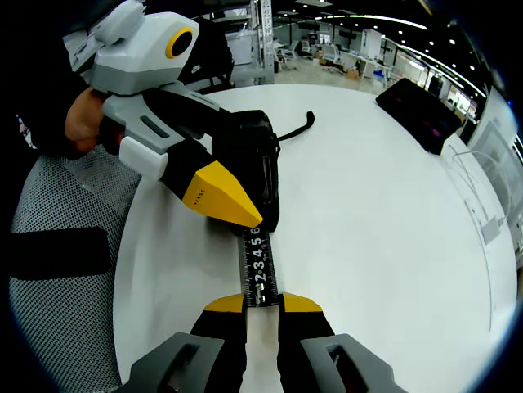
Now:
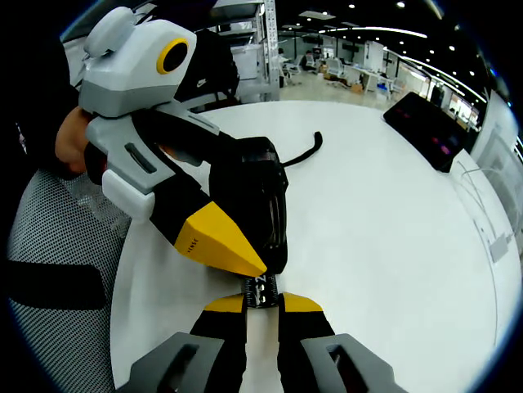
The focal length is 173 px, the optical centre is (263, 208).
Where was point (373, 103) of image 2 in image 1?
[369, 89]
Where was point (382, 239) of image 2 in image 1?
[372, 208]
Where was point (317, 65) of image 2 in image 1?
[313, 51]
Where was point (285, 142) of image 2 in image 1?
[279, 121]
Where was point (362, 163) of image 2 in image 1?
[353, 141]
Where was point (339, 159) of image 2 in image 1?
[330, 136]
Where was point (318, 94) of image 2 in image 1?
[313, 79]
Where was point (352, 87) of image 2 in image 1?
[348, 73]
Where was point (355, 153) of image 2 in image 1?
[346, 132]
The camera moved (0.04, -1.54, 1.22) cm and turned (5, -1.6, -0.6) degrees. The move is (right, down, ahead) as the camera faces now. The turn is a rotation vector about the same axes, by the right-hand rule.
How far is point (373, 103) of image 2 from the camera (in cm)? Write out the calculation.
Match in image 1: (369, 89)
Lens distortion: too large to triangulate
Estimated depth ≈ 222.5 cm
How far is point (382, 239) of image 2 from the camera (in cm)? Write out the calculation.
Match in image 1: (372, 208)
Lens distortion: too large to triangulate
Estimated depth ≈ 14.1 cm
